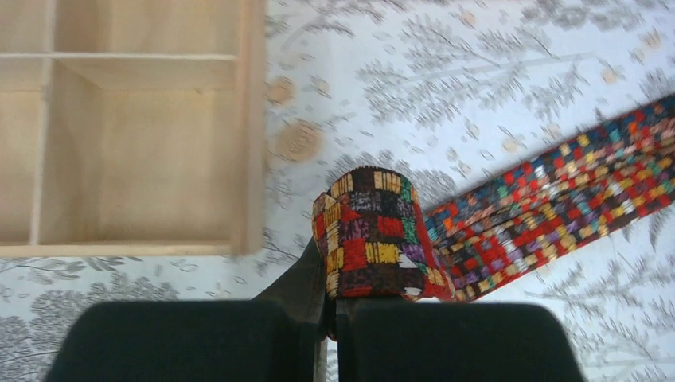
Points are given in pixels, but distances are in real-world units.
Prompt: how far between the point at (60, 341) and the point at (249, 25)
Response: about 23.8 centimeters

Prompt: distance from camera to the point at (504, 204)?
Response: about 23.0 centimeters

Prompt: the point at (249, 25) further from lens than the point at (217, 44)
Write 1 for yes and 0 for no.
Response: 0

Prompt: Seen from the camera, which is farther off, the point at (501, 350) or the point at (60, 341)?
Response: the point at (60, 341)

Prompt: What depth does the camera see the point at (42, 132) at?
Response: about 18.7 centimeters

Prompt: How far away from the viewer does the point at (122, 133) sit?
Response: about 23.4 centimeters

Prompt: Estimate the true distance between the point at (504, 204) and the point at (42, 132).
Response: about 28.1 centimeters

